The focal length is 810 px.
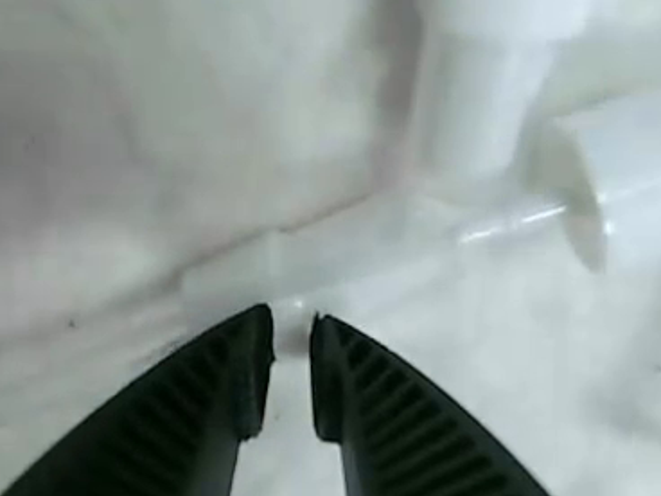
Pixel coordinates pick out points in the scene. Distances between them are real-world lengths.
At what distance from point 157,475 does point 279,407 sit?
6.5 centimetres

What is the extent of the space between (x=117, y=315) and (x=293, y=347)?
0.034 metres

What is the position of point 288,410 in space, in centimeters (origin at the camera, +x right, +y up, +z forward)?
(-0.8, -3.3, 16.2)

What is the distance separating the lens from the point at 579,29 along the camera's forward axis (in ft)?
0.409

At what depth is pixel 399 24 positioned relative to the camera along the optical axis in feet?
0.421

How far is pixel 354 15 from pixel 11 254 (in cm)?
7.6

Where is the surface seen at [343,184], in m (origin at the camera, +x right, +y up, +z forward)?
(0.002, 0.011, 0.141)

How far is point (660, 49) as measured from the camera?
12.5 centimetres

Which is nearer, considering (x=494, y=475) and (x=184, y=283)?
(x=494, y=475)

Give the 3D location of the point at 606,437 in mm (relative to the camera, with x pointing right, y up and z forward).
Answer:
(55, -38, 161)

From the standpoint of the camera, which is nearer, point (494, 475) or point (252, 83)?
point (494, 475)

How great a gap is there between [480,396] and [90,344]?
0.077 m

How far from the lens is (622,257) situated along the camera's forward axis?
0.128m

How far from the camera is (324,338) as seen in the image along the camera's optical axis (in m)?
0.129

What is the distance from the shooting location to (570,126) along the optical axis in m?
0.124

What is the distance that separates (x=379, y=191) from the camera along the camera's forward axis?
0.464 feet

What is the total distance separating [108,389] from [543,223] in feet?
0.297

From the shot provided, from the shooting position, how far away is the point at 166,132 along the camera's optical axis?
5.42 inches

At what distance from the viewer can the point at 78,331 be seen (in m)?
0.157

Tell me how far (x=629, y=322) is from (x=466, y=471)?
0.063m
